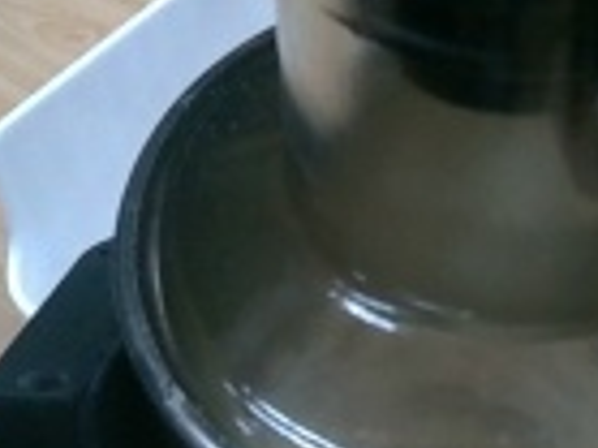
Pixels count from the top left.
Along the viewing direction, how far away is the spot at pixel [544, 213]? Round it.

7 cm.

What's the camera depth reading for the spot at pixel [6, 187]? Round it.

28 cm.

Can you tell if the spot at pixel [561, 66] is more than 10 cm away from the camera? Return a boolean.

False

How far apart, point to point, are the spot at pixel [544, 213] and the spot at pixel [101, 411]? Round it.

4 cm.

